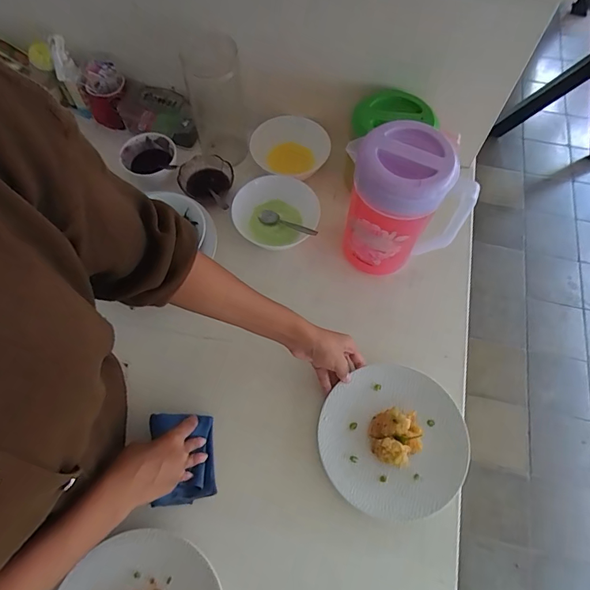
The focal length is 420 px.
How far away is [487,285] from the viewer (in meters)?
1.68

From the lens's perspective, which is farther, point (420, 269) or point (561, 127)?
point (561, 127)

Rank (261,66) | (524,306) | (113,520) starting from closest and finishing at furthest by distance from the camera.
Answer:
(113,520) → (261,66) → (524,306)

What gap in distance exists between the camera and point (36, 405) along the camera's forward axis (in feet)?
0.83

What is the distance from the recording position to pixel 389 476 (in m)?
0.57

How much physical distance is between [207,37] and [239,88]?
89mm

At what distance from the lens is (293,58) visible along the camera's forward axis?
0.73 m

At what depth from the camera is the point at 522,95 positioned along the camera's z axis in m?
2.00

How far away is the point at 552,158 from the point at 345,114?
182.5 cm

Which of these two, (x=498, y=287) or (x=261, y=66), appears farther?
(x=498, y=287)

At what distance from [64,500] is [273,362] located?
0.32 meters

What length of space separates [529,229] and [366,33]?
4.868ft

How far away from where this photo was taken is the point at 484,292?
1662 mm

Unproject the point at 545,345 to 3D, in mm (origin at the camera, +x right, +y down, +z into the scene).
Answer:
(916, 184, 1535)

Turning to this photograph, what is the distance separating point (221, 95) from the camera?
0.75 m

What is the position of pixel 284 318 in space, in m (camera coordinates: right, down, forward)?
(-0.013, 0.029, 0.530)

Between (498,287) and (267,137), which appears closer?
(267,137)

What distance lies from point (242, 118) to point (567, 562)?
4.960 ft

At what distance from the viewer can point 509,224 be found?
5.614ft

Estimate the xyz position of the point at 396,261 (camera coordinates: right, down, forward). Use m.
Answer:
(0.160, -0.052, 0.664)

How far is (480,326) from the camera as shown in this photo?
5.157ft

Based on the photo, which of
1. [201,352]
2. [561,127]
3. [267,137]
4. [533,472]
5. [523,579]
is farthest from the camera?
[561,127]

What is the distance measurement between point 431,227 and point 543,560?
3.937 feet
